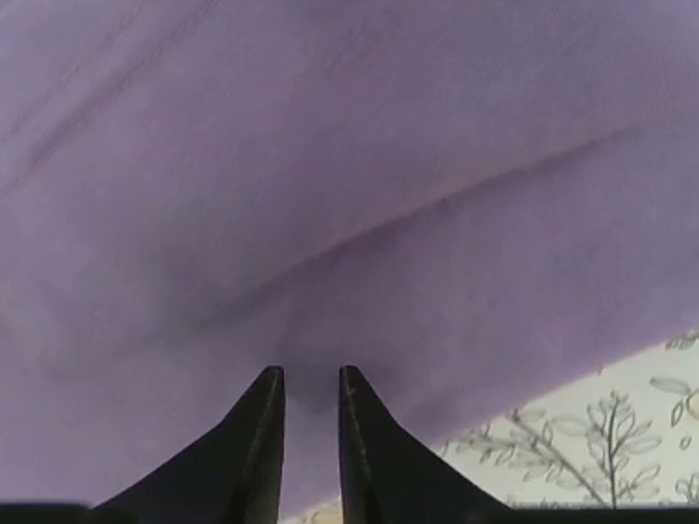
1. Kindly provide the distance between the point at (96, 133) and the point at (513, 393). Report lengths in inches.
They're about 4.1 inches apart.
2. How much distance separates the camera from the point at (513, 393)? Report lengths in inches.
The depth is 6.3 inches.
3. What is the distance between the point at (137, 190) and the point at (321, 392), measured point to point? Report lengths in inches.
Estimated: 2.4 inches.
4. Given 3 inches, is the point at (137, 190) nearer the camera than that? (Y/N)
N
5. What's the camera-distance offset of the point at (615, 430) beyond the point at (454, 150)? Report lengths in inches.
Roughly 1.2 inches farther from the camera.
